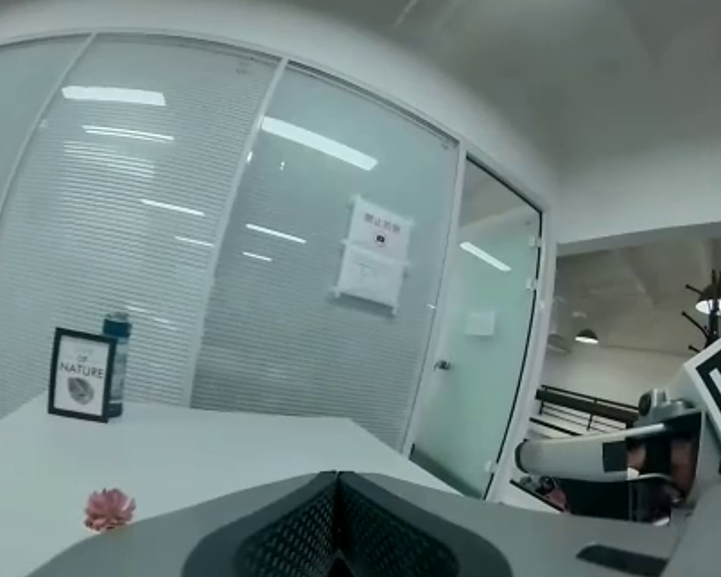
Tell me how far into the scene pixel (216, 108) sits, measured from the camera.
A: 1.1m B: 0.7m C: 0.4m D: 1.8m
A
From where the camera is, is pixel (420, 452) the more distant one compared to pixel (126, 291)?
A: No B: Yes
B
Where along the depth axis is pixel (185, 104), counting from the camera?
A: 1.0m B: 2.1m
A
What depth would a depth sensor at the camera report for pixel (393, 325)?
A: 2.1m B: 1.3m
B
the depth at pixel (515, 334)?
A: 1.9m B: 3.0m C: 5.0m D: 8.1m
A
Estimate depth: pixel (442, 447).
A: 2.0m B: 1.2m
A
